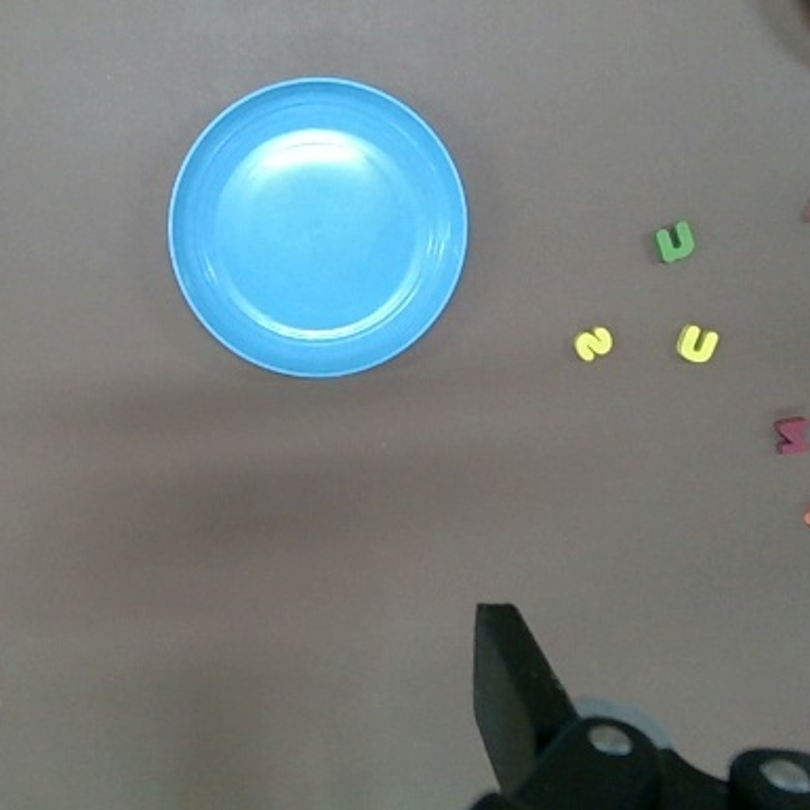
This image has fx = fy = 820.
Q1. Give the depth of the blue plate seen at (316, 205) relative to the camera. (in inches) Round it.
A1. Roughly 22 in.

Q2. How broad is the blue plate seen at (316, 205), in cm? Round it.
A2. It's about 20 cm across.

